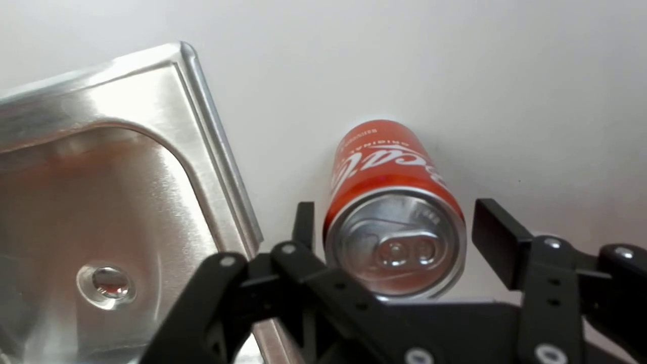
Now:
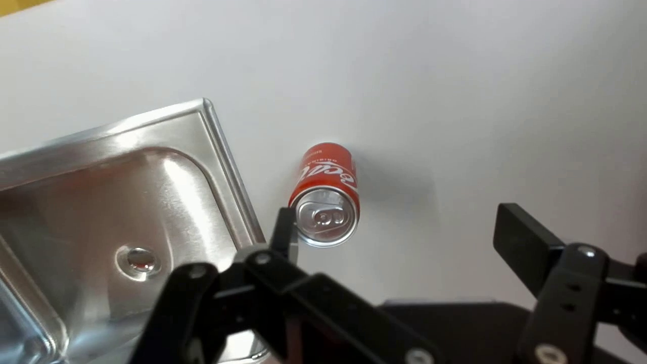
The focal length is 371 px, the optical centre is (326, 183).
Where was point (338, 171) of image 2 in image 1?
[419, 161]
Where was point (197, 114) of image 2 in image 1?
[171, 69]
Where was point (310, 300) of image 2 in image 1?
on the gripper
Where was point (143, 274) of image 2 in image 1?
[112, 301]
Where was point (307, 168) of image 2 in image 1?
[357, 155]
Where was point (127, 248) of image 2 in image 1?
[91, 269]
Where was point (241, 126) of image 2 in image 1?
[242, 91]
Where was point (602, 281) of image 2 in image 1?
on the gripper
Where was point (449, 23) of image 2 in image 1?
out of view
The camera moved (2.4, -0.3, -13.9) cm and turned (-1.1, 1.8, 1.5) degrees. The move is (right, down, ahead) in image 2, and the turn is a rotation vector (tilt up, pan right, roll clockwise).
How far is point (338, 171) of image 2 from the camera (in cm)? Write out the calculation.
Match in image 1: (419, 161)
Lens distortion: small
Corrected for the turn = (419, 161) rotated by (1.1, -1.8, -1.5) degrees = (406, 152)
Parallax in x = 406 - 338 = 68 px
Pixels from centre = 406 - 326 = 80 px
Depth = (focal length * move right - pixels from centre * move ahead) / parallax = (371 * 2.4 - 80 * (-13.9)) / 68 = (890.4 - (-1112)) / 68 = 2002.4 / 68 = 29.4 cm
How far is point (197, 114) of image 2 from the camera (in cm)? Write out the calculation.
Match in image 1: (171, 69)
Lens distortion: small
Corrected for the turn = (171, 69) rotated by (1.1, -1.8, -1.5) degrees = (153, 64)
Parallax in y = 64 - 114 = -50 px
Pixels from centre = 64 - 183 = -119 px
Depth = (focal length * move down - pixels from centre * move ahead) / parallax = (371 * (-0.3) - (-119) * (-13.9)) / (-50) = (-111.3 - 1654.1) / (-50) = -1765.4 / (-50) = 35.3 cm
